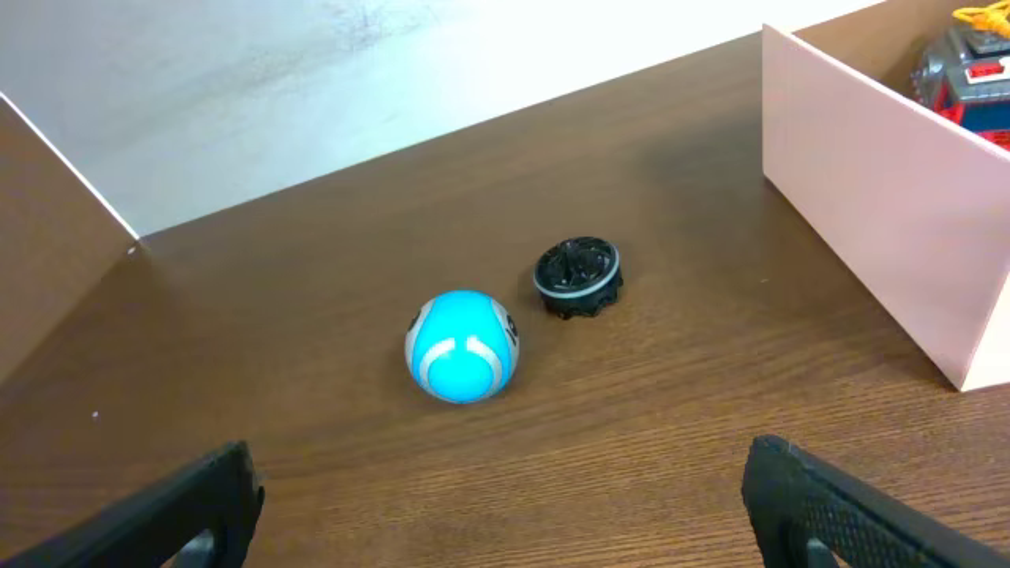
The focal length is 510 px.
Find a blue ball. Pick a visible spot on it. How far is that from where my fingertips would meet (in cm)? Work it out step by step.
Where the fingertips would meet: pixel (500, 465), depth ≈ 9.5 cm
Blue ball: pixel (461, 349), depth ≈ 25.0 cm
Ahead = object depth - fingertip depth = 25.0 - 9.5 = 15.5 cm
Right of the fingertips ≈ -2.1 cm
Down from the fingertips ≈ -0.2 cm
Straight-line distance = √(ahead² + right² + down²) = √(15.5² + (-2.1)² + (-0.2)²) = 15.6 cm
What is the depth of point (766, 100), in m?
0.315
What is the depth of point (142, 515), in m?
0.067
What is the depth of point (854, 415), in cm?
21.2
